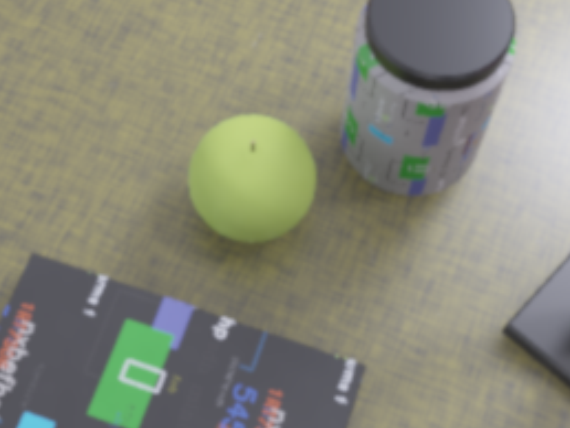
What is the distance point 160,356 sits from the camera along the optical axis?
25.60 inches

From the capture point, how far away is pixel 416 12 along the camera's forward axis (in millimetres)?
622

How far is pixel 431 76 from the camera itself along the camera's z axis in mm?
607

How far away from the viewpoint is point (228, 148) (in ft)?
2.17

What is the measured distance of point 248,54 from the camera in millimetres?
763

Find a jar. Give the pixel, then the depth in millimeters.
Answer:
[425, 73], 607 millimeters

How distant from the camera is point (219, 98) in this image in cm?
74.9
